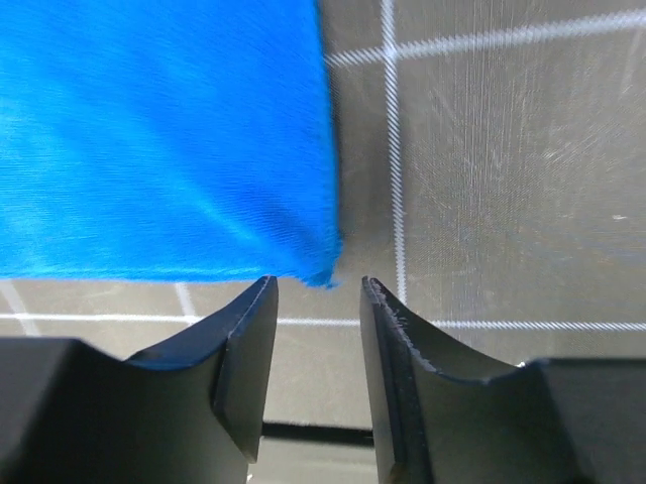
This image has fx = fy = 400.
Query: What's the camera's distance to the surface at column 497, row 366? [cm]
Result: 7.3cm
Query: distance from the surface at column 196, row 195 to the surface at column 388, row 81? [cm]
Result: 8.6cm
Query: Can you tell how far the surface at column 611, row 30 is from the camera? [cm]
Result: 11.3cm
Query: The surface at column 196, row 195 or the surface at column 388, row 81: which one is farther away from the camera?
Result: the surface at column 196, row 195
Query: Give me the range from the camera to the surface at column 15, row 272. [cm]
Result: 20.0cm
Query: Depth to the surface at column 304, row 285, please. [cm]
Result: 17.4cm
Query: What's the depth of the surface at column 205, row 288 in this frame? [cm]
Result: 18.7cm
